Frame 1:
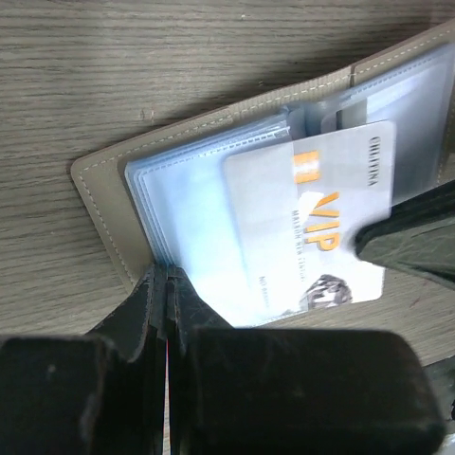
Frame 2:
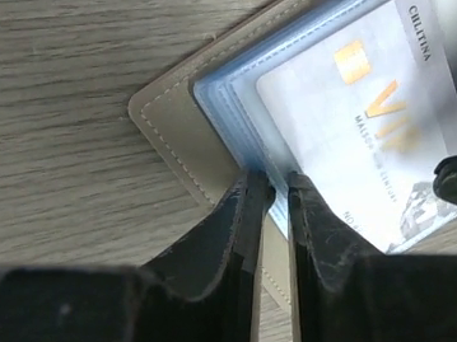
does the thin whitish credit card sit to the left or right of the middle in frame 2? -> Right
